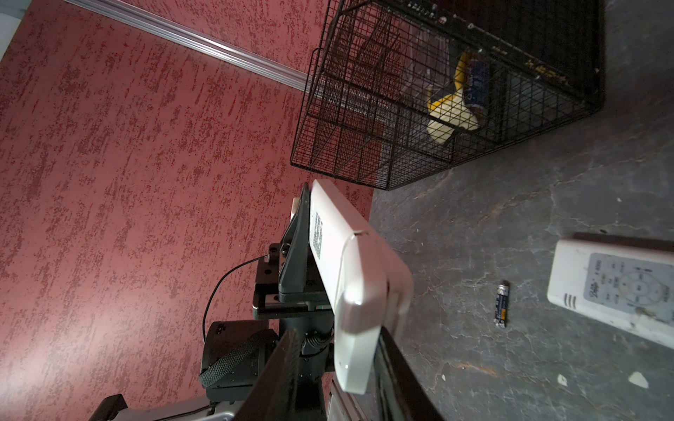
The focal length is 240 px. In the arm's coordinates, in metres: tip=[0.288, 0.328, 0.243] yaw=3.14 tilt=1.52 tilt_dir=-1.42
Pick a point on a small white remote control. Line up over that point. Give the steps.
Small white remote control: at (612, 282)
Where the gripper would land: (348, 342)
Error right in the picture ~ 0.017 m
Error up in the picture ~ 0.059 m
Picture right, in the arm's axes = (cos(yaw), sin(yaw)) = (cos(3.14), sin(3.14)) = (-1.000, 0.002)
Picture up, in the arm's axes = (-sin(yaw), cos(yaw)) = (-0.002, -1.000)
Move = error right * picture right + error up * picture up = 0.017 * (-1.000, 0.002) + 0.059 * (-0.002, -1.000) = (-0.017, -0.059) m
Target = tip + move = (0.288, 0.328) + (-0.017, -0.059) = (0.271, 0.269) m
Distance to move = sqrt((-0.017)**2 + (-0.059)**2) = 0.061 m
Lined up before moving (within 0.02 m)? 0.061 >= 0.02, so no
